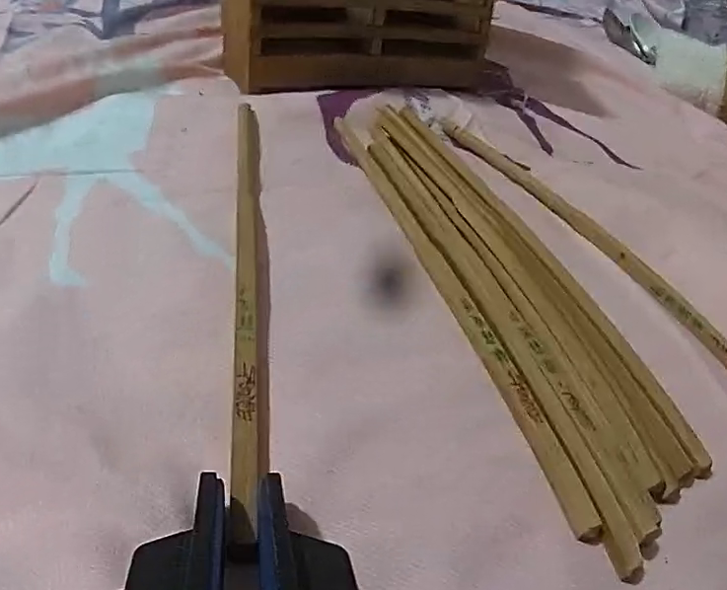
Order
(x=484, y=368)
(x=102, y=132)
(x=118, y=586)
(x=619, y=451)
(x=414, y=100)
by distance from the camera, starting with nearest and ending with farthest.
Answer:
1. (x=118, y=586)
2. (x=619, y=451)
3. (x=484, y=368)
4. (x=102, y=132)
5. (x=414, y=100)

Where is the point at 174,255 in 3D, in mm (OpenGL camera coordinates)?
(-60, 13, -187)

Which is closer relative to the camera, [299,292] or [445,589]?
[445,589]

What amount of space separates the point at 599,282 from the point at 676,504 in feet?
0.30

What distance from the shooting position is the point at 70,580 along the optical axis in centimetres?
10.0

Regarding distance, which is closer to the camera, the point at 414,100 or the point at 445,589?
the point at 445,589

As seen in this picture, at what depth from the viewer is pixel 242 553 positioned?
113 millimetres

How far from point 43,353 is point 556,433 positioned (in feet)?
0.45

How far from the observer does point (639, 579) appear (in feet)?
0.41

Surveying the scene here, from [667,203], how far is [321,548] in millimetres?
261

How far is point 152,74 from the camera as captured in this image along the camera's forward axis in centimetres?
29.7

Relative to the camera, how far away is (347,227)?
0.21 meters

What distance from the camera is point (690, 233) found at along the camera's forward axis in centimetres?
25.4

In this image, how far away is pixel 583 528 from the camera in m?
0.13

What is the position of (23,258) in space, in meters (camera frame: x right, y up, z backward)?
(-0.108, 0.014, -0.173)

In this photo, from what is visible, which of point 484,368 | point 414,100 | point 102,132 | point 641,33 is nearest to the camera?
point 484,368

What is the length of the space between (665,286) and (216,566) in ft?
0.64

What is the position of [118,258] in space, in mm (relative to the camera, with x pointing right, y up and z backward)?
(-77, 12, -181)

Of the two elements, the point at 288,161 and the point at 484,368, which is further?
the point at 288,161

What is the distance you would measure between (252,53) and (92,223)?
0.442ft

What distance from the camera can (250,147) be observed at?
0.24 metres

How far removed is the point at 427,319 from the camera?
18.3 centimetres

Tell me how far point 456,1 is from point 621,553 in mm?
285
